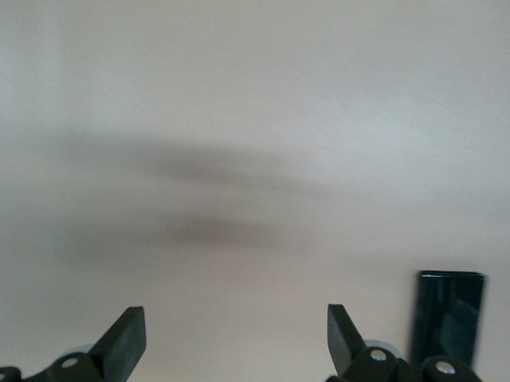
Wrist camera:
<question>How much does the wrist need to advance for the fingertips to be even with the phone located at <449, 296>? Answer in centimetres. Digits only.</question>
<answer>17.4</answer>
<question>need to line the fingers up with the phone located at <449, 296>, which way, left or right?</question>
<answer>right</answer>
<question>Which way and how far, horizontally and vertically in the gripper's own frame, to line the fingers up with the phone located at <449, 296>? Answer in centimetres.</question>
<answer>22.5 to the right / 6.8 down</answer>
